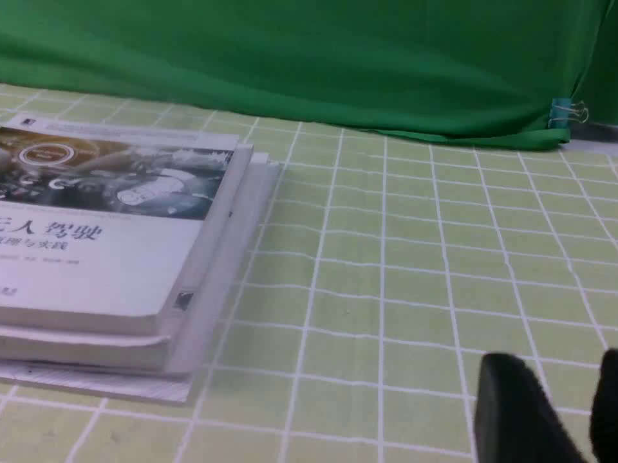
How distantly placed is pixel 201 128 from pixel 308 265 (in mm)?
254

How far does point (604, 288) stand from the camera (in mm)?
405

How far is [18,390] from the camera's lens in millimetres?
315

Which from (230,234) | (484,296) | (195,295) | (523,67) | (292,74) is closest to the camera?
(195,295)

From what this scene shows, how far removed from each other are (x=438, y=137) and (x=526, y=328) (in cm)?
30.1

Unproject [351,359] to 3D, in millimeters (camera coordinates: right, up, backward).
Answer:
(25, -75, -340)

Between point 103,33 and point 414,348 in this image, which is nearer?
point 414,348

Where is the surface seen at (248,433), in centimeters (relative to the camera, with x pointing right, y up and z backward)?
(-3.0, -10.1, -29.4)

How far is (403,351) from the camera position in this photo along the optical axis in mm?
346

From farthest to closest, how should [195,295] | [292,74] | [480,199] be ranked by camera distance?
[292,74] → [480,199] → [195,295]

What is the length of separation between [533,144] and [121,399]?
48.1 cm

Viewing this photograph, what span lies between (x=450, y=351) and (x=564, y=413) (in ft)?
0.234

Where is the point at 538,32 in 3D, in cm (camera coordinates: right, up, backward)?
(22.4, 19.5, -56.4)

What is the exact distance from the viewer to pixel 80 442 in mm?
288

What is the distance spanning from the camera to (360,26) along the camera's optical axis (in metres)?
0.593

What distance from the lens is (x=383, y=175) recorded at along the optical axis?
546 mm

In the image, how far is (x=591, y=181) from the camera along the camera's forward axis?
0.547 m

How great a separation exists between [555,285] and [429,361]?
0.130 metres

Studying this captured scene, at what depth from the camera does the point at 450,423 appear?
0.987 feet

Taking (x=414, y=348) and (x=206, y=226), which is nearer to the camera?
(x=414, y=348)

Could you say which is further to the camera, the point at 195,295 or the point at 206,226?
the point at 206,226

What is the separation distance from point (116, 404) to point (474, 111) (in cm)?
46.4

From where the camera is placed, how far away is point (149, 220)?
1.304ft
